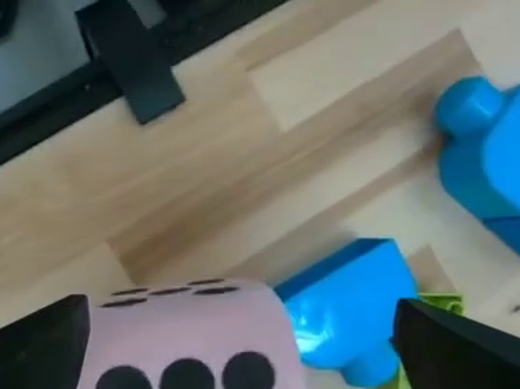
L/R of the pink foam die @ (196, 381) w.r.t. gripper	left
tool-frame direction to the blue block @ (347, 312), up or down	down
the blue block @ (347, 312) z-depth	0.19 m
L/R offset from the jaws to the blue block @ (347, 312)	right 0.05 m
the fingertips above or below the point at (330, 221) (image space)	below
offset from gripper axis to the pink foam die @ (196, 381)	left 0.01 m, down 0.03 m
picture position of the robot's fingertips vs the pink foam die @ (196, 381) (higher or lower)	higher
